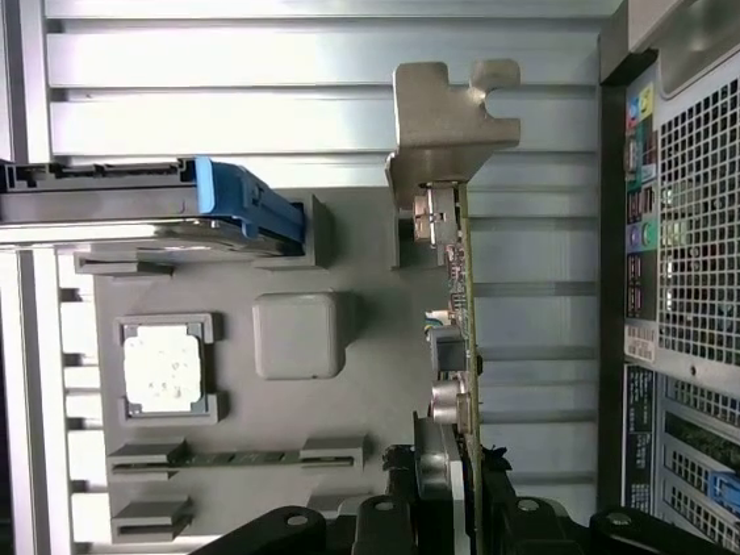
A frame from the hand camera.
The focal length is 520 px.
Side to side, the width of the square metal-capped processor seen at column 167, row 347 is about 5 cm.
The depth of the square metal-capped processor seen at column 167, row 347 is 29 cm.
